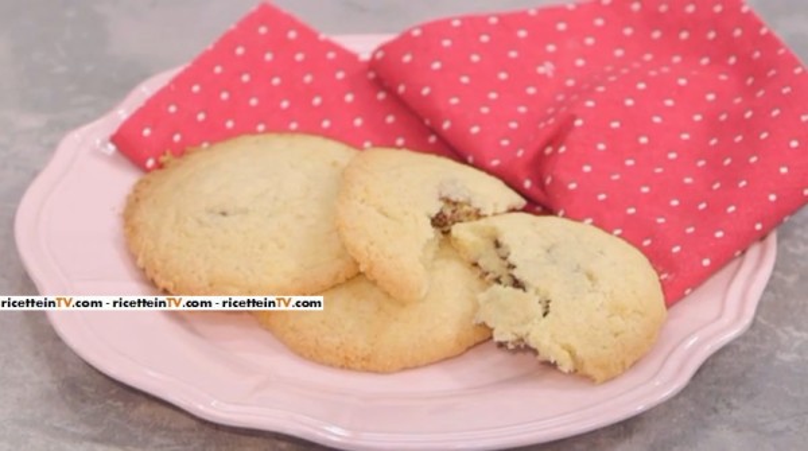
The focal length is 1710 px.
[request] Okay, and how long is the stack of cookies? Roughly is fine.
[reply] 19 cm
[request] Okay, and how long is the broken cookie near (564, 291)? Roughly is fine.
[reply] 8 cm
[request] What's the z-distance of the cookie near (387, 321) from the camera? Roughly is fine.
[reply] 58 cm
